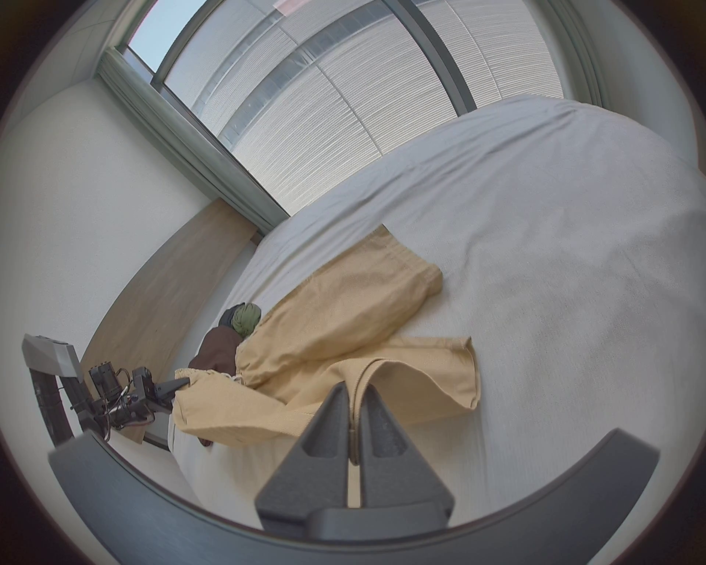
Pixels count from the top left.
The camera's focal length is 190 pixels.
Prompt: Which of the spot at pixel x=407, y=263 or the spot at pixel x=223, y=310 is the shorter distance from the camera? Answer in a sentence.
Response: Of the spot at pixel x=407, y=263 and the spot at pixel x=223, y=310, nearest the camera position is the spot at pixel x=407, y=263.

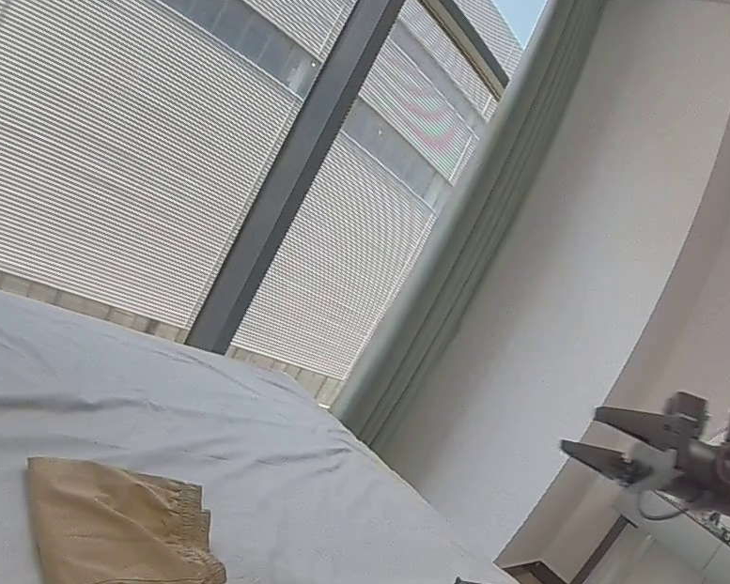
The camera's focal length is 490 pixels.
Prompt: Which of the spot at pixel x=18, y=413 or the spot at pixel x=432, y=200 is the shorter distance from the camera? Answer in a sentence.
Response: Of the spot at pixel x=18, y=413 and the spot at pixel x=432, y=200, nearest the camera position is the spot at pixel x=18, y=413.

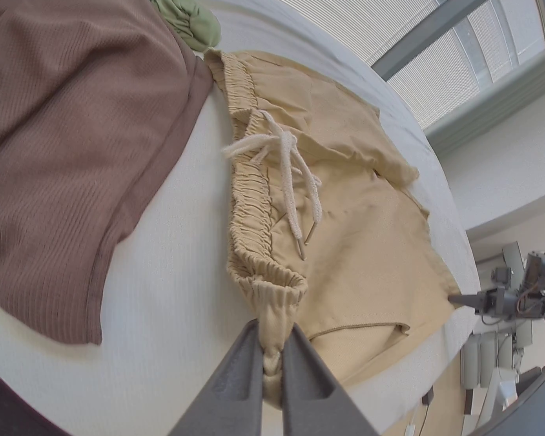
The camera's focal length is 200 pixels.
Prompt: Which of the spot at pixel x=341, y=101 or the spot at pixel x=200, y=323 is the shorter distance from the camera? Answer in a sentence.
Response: Of the spot at pixel x=341, y=101 and the spot at pixel x=200, y=323, nearest the camera position is the spot at pixel x=200, y=323.

